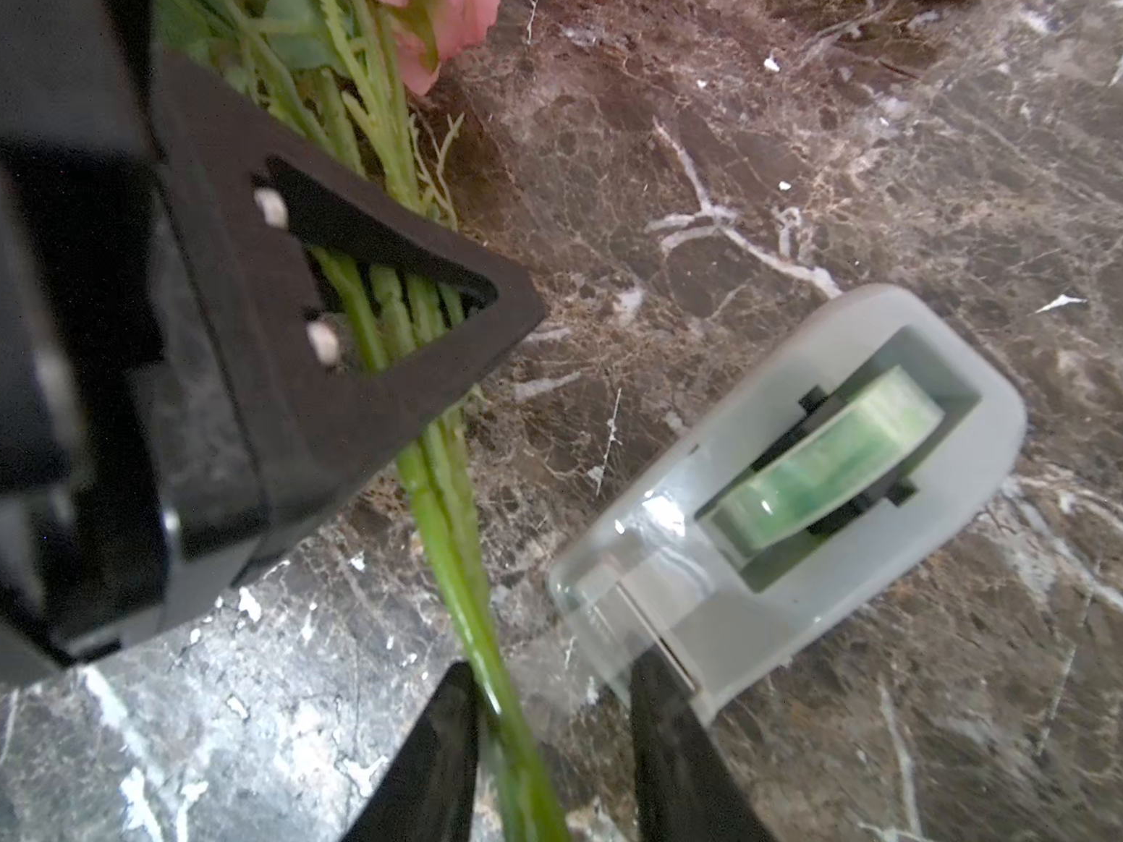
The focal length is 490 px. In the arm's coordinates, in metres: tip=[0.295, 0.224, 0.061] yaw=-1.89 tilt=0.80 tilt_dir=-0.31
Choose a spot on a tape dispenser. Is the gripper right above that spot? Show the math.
Tape dispenser: pixel (802, 491)
Spot straight below the gripper: (558, 651)
Offset right in the image ≈ 0.050 m
Offset up in the image ≈ 0.034 m
Image right, in the arm's axes = (cos(yaw), sin(yaw)) = (cos(-1.89), sin(-1.89)) = (-0.314, -0.949)
Image up, in the arm's axes = (-sin(yaw), cos(yaw)) = (0.949, -0.314)
Move = offset right × image right + offset up × image up = 0.050 × (-0.314, -0.949) + 0.034 × (0.949, -0.314) = (0.017, -0.058) m
New position = tip + move = (0.295, 0.224) + (0.017, -0.058) = (0.312, 0.166) m
Length of the move = √(0.017² + (-0.058)²) = 0.060 m
Lined up (within 0.02 m)? 0.060 ≥ 0.02, so no
